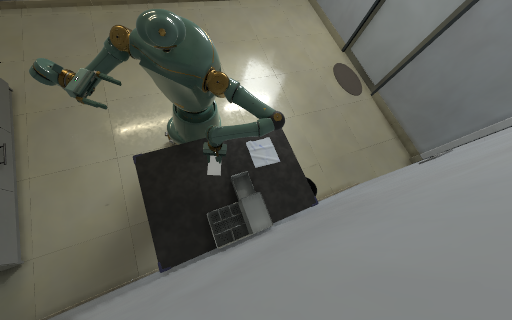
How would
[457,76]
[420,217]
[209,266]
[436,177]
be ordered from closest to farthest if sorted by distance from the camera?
[420,217] → [436,177] → [209,266] → [457,76]

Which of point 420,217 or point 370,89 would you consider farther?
point 370,89

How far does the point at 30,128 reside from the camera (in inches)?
65.83

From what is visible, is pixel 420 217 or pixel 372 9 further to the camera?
pixel 372 9

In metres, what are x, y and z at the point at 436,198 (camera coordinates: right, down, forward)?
(0.228, 0.049, 0.253)

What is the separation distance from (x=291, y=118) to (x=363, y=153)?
2.991ft

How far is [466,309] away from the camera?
0.08 meters

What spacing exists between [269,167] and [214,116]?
598 mm

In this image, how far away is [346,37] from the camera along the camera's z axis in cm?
273.9

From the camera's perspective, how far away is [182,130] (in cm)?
148.0

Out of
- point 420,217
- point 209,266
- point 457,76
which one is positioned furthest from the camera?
point 457,76

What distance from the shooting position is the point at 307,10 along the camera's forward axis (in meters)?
3.06

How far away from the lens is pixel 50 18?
209.4 centimetres

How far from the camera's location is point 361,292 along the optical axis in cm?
11.7

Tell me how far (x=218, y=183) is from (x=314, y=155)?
1351mm

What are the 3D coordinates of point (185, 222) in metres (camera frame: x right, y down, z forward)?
(-0.345, 0.306, 0.981)

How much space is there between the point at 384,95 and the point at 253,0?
224.2 centimetres

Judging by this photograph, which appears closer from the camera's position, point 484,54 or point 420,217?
point 420,217

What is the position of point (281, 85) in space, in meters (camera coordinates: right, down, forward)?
(0.305, -0.892, 2.402)

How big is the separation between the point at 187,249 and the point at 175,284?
524 mm

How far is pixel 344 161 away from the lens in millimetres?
2188

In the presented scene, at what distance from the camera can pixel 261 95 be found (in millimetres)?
2287

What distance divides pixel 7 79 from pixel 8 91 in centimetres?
23.2
